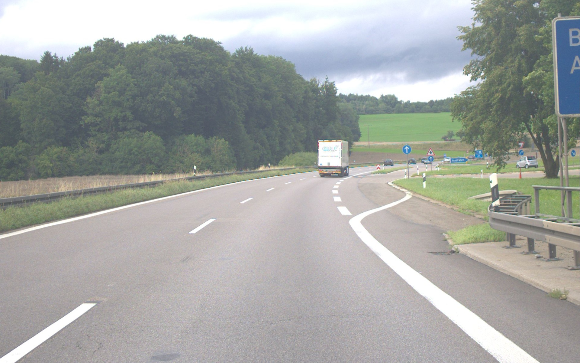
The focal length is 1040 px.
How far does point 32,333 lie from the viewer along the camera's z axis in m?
9.23

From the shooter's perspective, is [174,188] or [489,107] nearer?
[174,188]

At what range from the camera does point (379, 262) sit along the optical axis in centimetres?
1651

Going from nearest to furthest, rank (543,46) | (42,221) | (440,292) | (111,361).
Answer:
(111,361) < (440,292) < (42,221) < (543,46)

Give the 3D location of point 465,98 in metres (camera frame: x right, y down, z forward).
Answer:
(13.11, -5.85, 76.66)

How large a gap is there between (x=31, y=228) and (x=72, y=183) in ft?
28.6

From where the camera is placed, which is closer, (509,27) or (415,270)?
(415,270)

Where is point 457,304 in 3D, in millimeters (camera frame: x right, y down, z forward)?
(1859, 1377, 11345)

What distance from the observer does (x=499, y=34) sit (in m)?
72.2

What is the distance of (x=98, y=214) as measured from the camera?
30.2m

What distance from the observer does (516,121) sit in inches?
2787

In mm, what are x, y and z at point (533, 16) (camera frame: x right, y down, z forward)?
(16994, -11079, 71631)

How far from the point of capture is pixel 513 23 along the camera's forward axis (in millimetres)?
70442

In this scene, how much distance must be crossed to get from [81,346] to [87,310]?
2054mm

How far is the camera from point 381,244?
780 inches

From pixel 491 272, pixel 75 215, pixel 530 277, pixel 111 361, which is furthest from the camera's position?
pixel 75 215

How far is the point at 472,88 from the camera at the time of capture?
76.2m

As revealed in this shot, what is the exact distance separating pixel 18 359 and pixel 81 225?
55.8 feet

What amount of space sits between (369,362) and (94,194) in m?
26.8

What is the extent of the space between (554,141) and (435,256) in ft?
184

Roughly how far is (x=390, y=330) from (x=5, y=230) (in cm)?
1522

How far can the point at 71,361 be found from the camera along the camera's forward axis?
7943mm

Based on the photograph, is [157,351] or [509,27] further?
[509,27]
